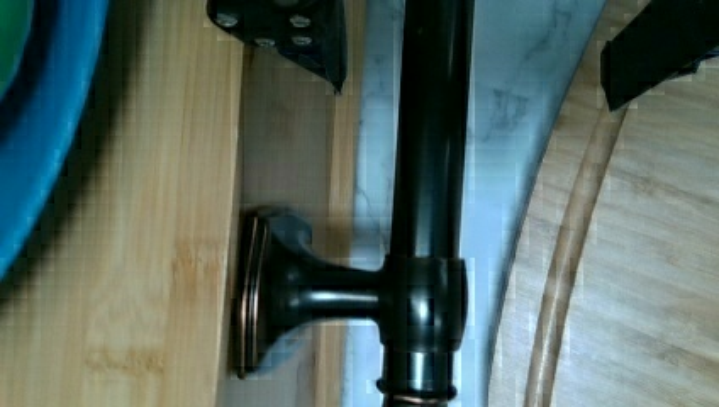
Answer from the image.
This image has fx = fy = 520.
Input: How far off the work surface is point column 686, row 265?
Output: Around 0.6 inches.
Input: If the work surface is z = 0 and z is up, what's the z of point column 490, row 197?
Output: Around 0.0 inches.
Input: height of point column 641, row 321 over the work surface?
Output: Around 0.6 inches.
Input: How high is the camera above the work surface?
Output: Around 9.5 inches.
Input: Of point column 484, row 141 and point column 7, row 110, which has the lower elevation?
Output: Point column 484, row 141.
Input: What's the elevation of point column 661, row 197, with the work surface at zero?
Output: Around 0.7 inches.
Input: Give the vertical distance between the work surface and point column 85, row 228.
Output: Around 4.9 inches.
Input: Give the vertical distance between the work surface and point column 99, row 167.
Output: Around 4.9 inches.
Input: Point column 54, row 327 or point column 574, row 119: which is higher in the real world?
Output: Point column 54, row 327.
